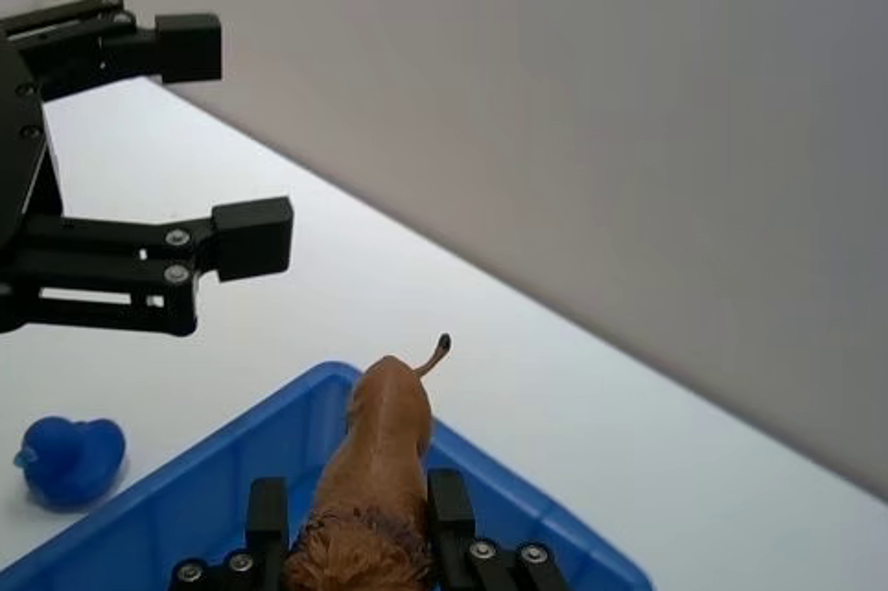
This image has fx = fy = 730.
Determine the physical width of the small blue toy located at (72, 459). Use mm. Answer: I'd say 51 mm.
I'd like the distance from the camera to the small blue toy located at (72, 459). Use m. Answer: 0.352 m from the camera.
